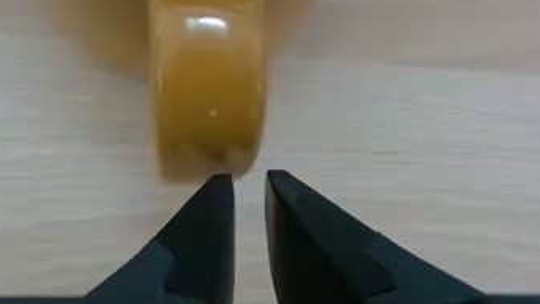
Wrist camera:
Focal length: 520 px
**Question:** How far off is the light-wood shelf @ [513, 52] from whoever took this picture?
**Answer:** roughly 21.1 cm

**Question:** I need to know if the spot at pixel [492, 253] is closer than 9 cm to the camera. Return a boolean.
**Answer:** false

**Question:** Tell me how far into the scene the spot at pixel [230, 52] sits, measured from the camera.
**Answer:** roughly 9.1 cm

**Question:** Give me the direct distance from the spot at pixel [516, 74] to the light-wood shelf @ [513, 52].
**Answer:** roughly 0.9 cm

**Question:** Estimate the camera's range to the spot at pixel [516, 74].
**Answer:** roughly 20.9 cm

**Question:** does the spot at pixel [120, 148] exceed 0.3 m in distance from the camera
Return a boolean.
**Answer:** false

